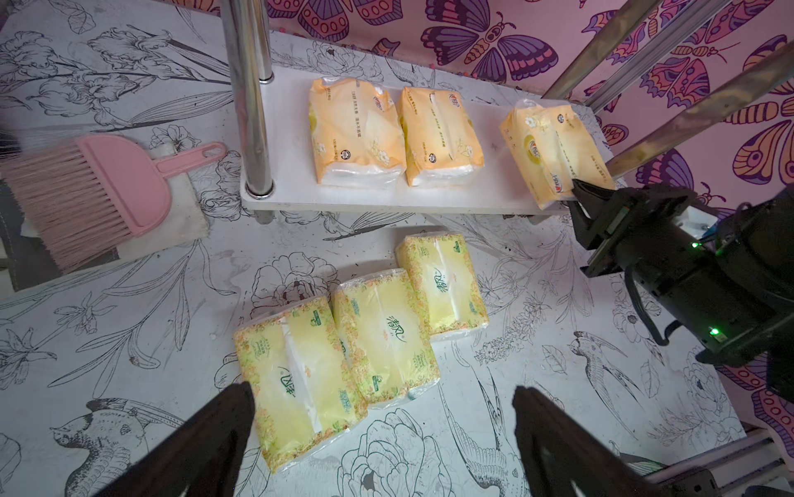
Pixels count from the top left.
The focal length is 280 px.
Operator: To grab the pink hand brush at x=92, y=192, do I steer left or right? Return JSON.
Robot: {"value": "left"}
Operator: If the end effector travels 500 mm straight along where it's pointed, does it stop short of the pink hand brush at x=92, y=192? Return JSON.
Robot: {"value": false}
